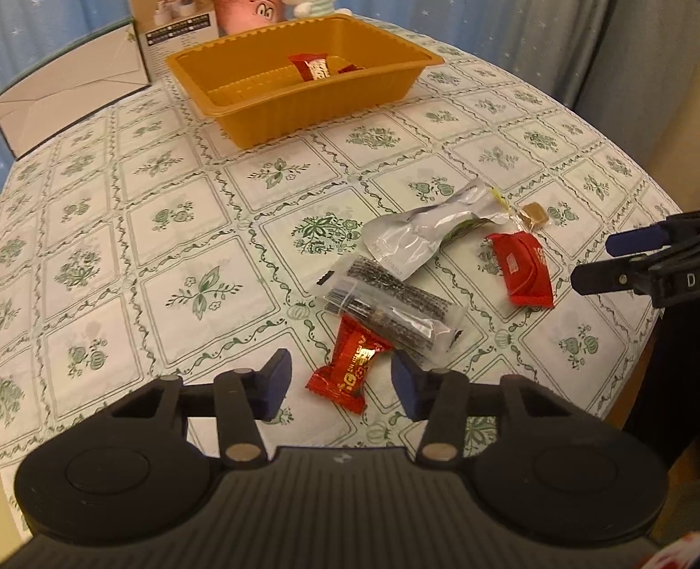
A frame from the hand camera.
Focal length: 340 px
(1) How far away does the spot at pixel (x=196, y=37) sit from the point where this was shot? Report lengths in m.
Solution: 0.397 m
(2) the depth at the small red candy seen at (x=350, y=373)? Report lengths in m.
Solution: 0.174 m
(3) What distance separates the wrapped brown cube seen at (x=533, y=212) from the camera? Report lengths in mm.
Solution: 252 mm
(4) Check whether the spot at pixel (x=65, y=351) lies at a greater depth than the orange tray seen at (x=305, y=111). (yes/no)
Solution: No
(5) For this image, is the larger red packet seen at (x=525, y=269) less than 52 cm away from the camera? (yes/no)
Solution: Yes
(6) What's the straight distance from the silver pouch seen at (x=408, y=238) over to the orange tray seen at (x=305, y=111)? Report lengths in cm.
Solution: 17.0 cm
